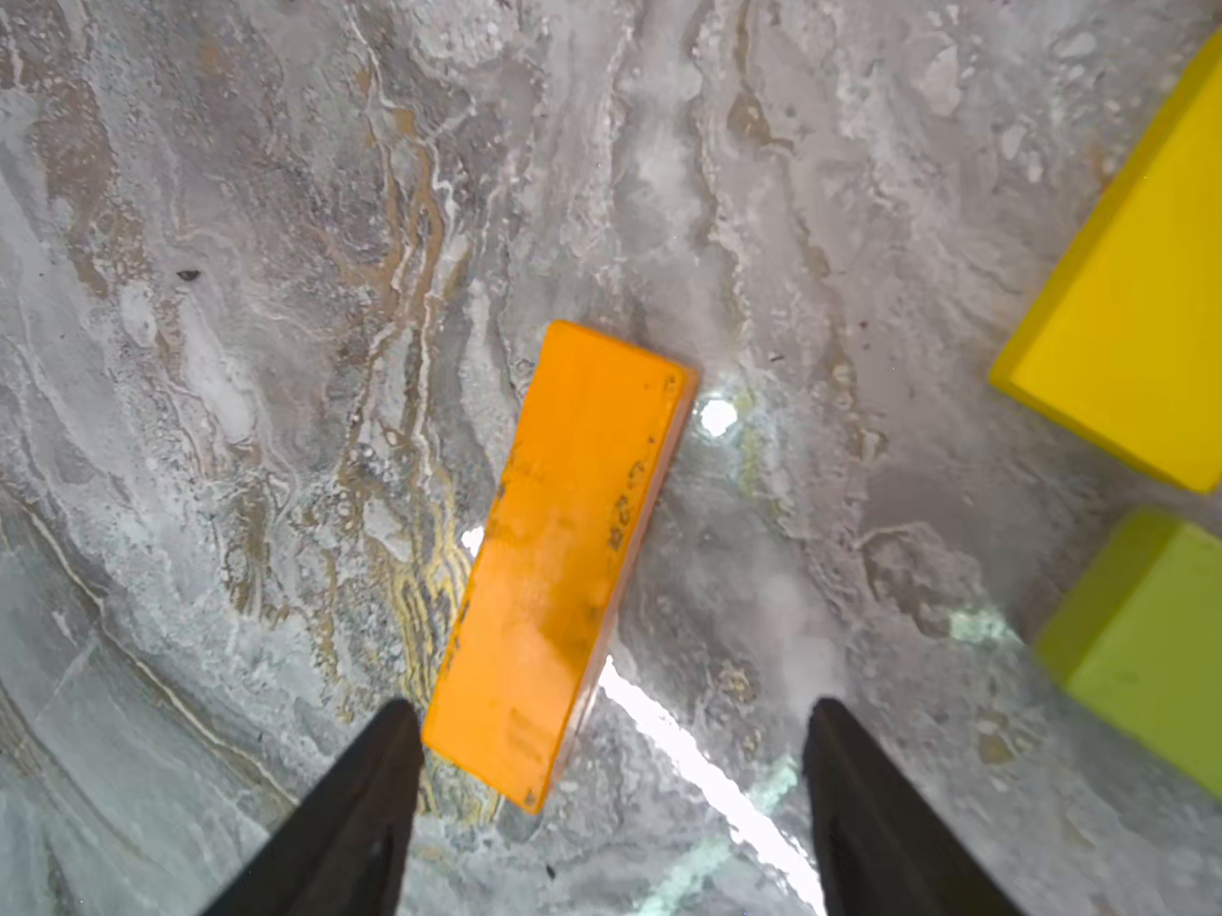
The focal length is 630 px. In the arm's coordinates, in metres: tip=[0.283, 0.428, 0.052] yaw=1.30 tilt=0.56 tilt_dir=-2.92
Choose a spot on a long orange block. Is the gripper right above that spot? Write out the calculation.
Long orange block: pixel (560, 557)
Going straight down, the gripper lands at: (657, 649)
Gap right in the picture ≈ -0.015 m
Gap up in the picture ≈ 0.021 m
Picture right, in the arm's axes = (cos(yaw), sin(yaw)) = (cos(1.30), sin(1.30)) = (0.267, 0.964)
Picture up, in the arm's axes = (-sin(yaw), cos(yaw)) = (-0.964, 0.267)
Move = gap right × picture right + gap up × picture up = -0.015 × (0.267, 0.964) + 0.021 × (-0.964, 0.267) = (-0.024, -0.009) m
Goal = tip + move = (0.283, 0.428) + (-0.024, -0.009) = (0.259, 0.419) m
Distance to move = √((-0.024)² + (-0.009)²) = 0.026 m
Lined up (within 0.02 m)? 0.026 ≥ 0.02, so no
